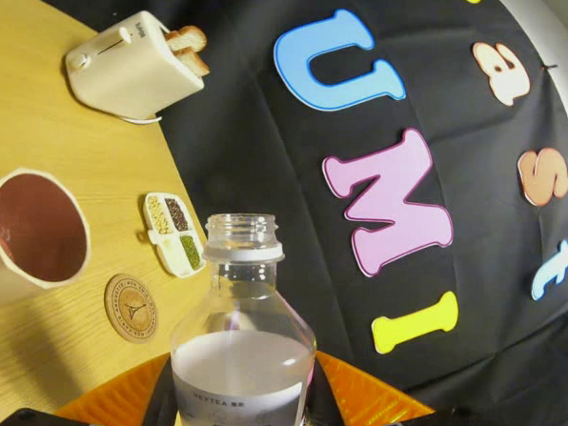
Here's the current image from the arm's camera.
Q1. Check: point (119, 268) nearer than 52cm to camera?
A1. yes

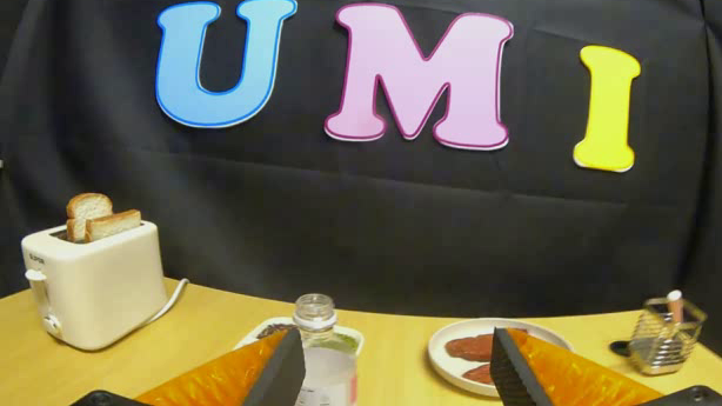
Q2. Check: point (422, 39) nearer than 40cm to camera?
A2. no

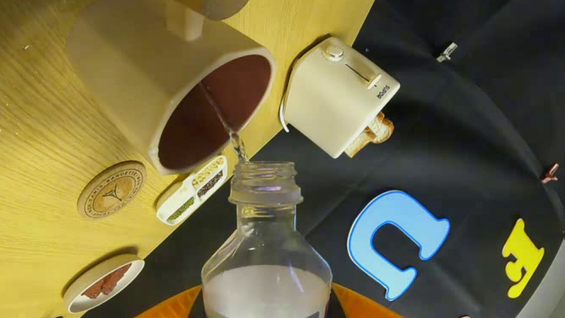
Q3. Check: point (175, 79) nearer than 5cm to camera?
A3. no

